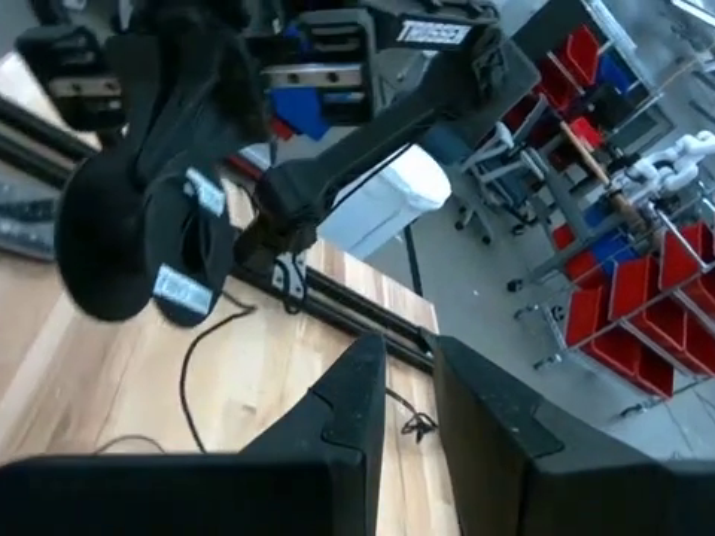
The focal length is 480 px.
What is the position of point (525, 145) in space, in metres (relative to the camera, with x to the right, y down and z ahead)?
(1.286, -0.942, 3.660)

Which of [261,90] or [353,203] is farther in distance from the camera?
[353,203]

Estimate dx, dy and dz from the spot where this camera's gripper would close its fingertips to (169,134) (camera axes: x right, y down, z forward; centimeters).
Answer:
(-9.1, -7.5, 9.3)

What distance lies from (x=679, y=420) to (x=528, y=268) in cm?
187.9

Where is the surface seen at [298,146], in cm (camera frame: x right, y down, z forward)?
(-30.7, -63.7, 253.4)

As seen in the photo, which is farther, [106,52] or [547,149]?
[547,149]

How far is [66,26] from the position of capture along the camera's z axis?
0.250 metres

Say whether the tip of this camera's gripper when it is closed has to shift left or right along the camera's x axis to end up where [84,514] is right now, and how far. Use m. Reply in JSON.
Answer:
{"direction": "left", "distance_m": 0.033}

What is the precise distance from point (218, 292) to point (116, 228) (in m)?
0.045

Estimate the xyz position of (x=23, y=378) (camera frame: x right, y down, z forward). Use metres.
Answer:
(-0.273, 0.091, 0.394)

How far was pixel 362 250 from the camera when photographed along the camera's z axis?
207.4 cm

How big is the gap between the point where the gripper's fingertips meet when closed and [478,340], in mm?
2777

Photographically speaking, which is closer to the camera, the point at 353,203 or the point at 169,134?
the point at 169,134

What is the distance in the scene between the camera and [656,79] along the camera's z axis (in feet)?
14.614

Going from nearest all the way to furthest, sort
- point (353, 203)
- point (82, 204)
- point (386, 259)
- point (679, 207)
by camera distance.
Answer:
point (82, 204) < point (353, 203) < point (386, 259) < point (679, 207)

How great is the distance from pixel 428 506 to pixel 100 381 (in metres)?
0.418

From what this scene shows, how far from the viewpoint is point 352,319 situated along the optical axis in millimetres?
717

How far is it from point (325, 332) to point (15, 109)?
450mm

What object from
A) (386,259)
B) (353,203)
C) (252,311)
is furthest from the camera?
(386,259)

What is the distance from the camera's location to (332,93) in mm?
246

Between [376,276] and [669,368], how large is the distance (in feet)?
10.985

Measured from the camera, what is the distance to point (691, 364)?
3.137m

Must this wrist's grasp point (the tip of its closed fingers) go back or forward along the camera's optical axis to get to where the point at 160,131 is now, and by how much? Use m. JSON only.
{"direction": "forward", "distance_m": 0.092}

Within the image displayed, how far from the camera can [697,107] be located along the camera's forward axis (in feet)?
14.503

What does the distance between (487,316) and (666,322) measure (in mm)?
1103

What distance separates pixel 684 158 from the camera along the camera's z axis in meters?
2.900

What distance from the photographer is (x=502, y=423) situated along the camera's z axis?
0.066 metres
